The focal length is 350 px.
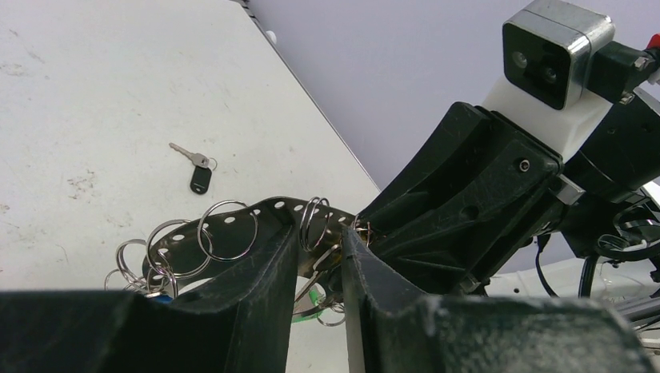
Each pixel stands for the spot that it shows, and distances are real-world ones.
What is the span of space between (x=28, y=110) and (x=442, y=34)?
0.665 m

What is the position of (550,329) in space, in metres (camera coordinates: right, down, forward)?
(0.020, 0.013, 0.031)

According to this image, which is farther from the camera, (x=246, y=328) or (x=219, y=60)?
(x=219, y=60)

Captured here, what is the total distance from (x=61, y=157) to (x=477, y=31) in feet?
2.248

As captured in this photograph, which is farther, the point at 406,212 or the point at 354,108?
the point at 354,108

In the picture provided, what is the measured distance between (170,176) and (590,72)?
0.399 metres

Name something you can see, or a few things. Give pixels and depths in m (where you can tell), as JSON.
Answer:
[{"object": "green tag", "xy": [314, 299]}, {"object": "black-headed key", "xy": [199, 179], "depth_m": 0.432}]

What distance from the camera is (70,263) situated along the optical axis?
0.291m

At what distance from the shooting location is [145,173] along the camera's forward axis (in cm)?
38.8

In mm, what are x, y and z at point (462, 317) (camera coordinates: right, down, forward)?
(12, 12, 32)

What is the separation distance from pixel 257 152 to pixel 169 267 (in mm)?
408

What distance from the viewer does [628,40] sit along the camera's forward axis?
0.554m

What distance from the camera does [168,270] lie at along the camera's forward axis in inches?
5.78

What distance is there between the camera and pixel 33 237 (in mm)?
284

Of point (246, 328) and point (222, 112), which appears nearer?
point (246, 328)

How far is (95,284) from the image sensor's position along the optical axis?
0.295 m

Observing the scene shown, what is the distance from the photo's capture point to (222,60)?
2.036 ft

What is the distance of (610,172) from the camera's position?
0.684 ft
